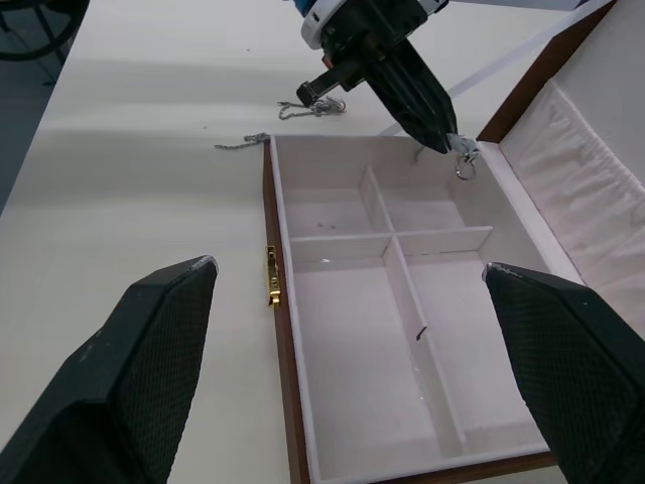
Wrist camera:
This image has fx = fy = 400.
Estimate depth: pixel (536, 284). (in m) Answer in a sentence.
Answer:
Pixel (536, 284) sits 0.080 meters from the camera.
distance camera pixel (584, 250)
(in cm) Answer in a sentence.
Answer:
The range from the camera to pixel (584, 250) is 24.3 centimeters.
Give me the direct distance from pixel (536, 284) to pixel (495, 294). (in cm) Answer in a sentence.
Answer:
Between pixel (536, 284) and pixel (495, 294), the distance is 2.0 centimeters.
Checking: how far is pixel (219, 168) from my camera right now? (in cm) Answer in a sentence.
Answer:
The range from the camera to pixel (219, 168) is 32.0 centimeters.
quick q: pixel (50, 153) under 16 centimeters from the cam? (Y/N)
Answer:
N.
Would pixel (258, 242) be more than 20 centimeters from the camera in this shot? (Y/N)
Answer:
Y.
